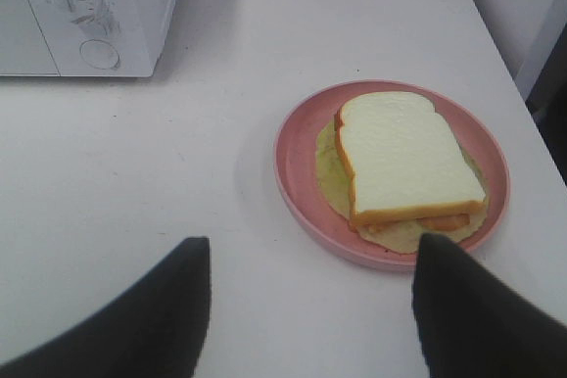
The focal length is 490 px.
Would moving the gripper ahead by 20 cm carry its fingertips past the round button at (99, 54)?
No.
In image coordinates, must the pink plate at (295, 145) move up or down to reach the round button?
Up.
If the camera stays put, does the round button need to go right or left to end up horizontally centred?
Right.
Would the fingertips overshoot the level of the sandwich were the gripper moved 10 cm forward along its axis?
No.
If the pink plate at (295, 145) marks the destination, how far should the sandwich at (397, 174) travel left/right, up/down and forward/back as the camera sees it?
Left 8.5 cm / up 2.3 cm / forward 6.4 cm.
